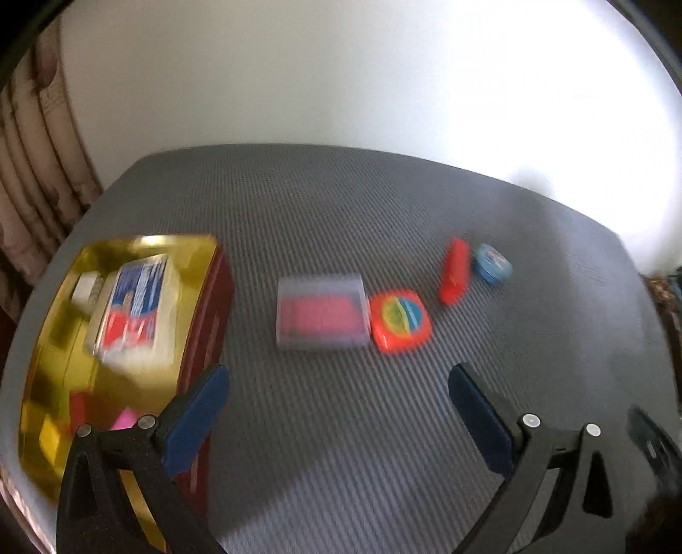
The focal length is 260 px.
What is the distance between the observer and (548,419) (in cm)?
17.5

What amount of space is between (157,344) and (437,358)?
0.770 ft

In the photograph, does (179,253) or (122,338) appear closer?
(122,338)

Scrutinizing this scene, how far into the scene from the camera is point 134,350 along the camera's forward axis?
158 millimetres

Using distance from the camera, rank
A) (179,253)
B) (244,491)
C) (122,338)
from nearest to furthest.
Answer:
(244,491)
(122,338)
(179,253)

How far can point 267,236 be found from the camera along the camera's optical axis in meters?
0.281

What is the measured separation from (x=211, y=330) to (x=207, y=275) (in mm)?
42

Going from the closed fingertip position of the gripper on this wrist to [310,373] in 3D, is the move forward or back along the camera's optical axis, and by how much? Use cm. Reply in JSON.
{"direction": "forward", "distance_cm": 6.7}

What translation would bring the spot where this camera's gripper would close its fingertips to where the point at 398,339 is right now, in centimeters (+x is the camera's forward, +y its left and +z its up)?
(7.6, -4.7, -0.7)

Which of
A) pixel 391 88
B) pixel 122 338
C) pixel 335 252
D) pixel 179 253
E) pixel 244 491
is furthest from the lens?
pixel 391 88

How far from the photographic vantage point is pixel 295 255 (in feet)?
0.872

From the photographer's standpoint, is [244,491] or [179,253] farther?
[179,253]

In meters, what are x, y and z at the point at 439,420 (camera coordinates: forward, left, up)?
(0.180, -0.079, -0.106)

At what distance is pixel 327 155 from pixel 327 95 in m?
0.111

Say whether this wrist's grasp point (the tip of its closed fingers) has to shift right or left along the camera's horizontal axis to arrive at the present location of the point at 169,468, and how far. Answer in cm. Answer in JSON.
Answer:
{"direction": "left", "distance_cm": 4.9}

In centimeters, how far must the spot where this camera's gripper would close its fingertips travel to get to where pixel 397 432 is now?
9.6

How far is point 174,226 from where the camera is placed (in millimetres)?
282

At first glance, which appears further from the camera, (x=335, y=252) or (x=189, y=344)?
(x=335, y=252)

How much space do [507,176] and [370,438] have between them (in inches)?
21.21

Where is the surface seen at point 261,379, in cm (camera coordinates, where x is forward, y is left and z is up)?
(19.1, 6.2, -7.1)

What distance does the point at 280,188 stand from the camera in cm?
33.6

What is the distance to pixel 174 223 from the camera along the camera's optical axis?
286 millimetres

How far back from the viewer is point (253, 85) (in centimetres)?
33.4

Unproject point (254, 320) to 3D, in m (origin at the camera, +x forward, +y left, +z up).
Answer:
(0.220, 0.076, -0.028)

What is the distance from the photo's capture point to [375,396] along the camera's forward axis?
19.0cm

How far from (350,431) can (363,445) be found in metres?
0.015

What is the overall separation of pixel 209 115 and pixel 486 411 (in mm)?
567
